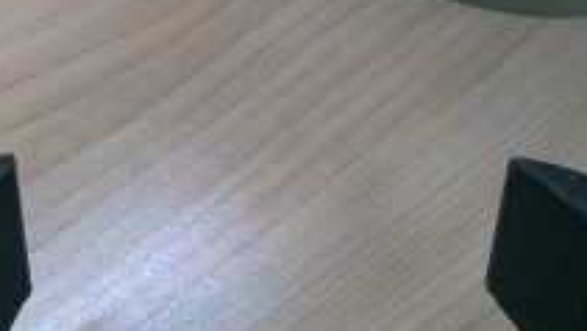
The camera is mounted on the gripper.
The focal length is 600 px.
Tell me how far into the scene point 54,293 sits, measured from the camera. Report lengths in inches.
4.9 in

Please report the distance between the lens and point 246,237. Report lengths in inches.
5.5 in

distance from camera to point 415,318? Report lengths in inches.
5.4 in

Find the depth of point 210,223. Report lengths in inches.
5.5 in

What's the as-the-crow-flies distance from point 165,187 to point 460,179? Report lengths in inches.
2.9 in

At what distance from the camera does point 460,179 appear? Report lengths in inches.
6.2 in

